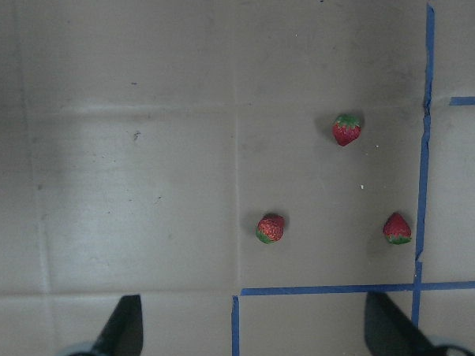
<question>Is the small red strawberry at (x=271, y=225) inside 40 centimetres of the manipulator's finger tips?</question>
<answer>yep</answer>
